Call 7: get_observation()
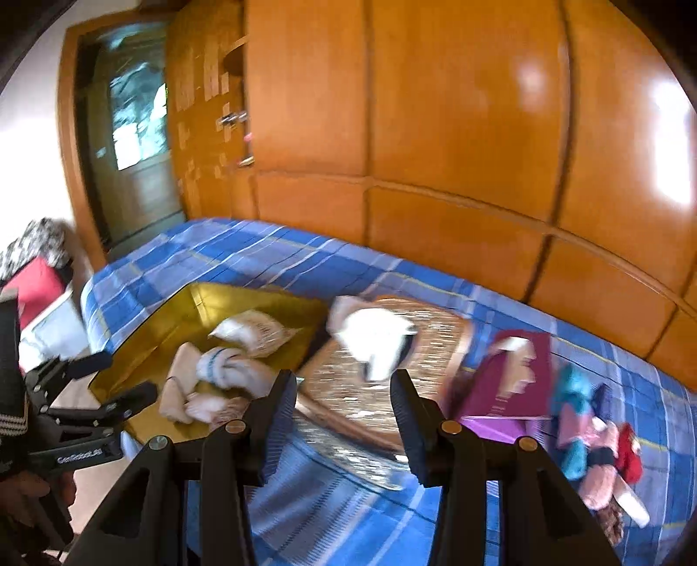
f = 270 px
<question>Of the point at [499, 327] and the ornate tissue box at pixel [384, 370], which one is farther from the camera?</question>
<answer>The point at [499, 327].</answer>
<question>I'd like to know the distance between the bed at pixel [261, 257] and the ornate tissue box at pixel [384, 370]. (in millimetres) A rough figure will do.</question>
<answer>Roughly 466mm.</answer>
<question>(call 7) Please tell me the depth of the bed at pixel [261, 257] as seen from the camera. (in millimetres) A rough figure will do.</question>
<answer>Roughly 583mm.</answer>
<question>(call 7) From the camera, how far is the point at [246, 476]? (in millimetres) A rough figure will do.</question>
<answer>Roughly 62mm.</answer>
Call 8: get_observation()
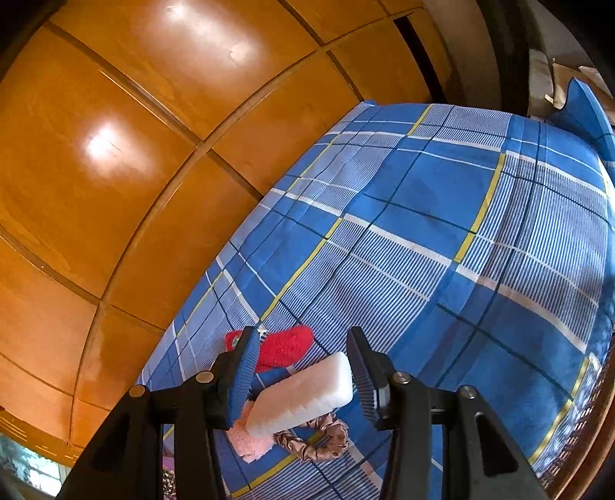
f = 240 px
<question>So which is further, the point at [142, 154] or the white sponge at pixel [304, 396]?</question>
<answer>The point at [142, 154].</answer>
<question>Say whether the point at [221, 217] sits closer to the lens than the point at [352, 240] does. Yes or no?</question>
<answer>No.</answer>
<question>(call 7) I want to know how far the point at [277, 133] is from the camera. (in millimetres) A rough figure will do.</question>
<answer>Roughly 577mm.</answer>
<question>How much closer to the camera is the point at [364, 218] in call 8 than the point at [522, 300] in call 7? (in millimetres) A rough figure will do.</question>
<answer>193mm.</answer>
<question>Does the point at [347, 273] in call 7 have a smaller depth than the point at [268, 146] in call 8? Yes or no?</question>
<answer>No.</answer>
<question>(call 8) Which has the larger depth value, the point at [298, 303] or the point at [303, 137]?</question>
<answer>The point at [303, 137].</answer>
